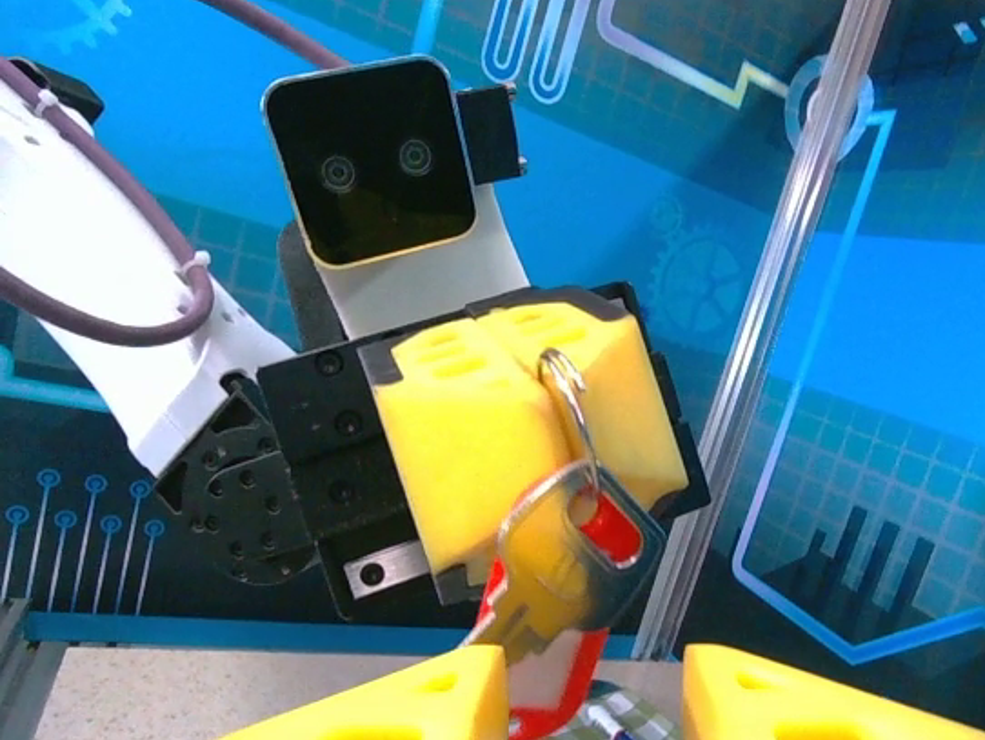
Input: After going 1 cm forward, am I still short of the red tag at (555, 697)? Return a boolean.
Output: True
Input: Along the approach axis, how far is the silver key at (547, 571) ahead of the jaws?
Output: 0.6 in
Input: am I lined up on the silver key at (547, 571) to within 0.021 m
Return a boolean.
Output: True
